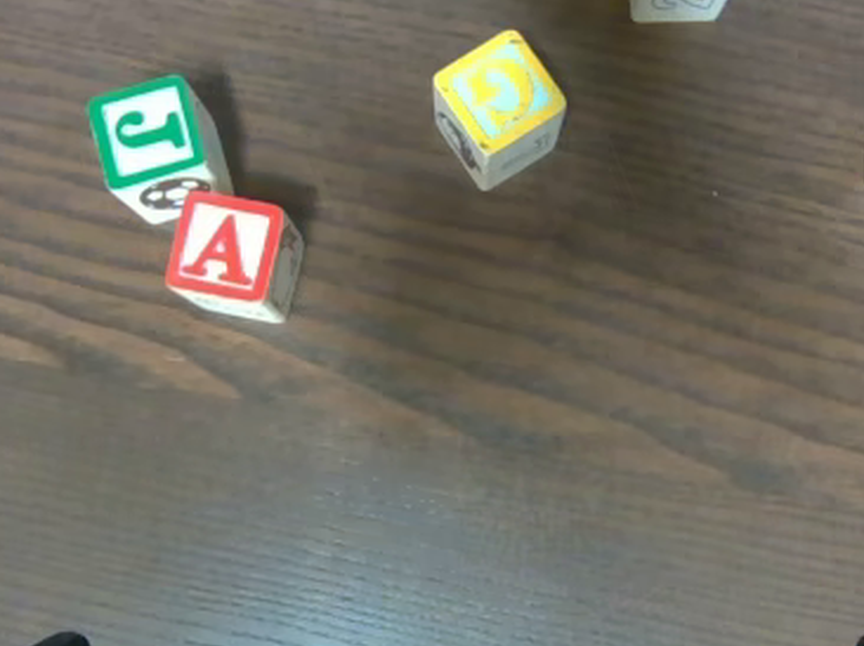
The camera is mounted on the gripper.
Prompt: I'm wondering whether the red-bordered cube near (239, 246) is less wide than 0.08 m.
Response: yes

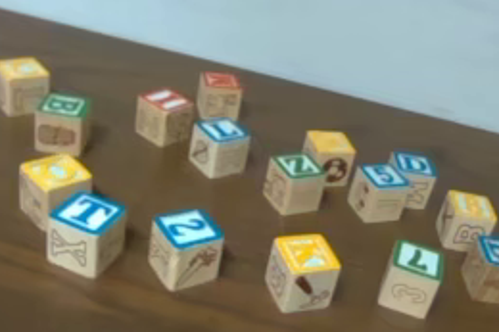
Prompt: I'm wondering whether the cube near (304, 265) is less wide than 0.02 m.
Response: no

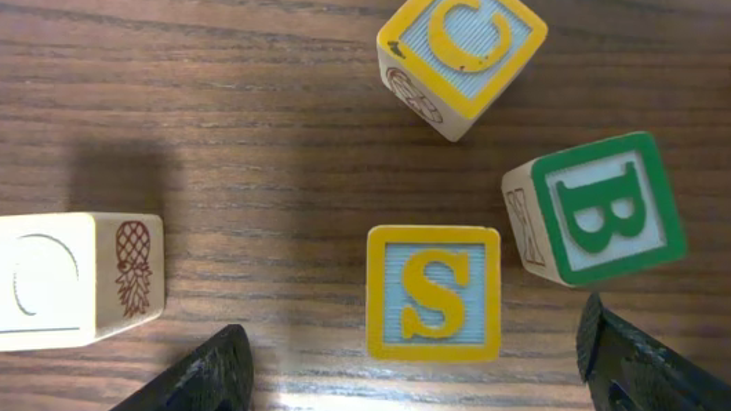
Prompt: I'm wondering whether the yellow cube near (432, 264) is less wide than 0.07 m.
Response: yes

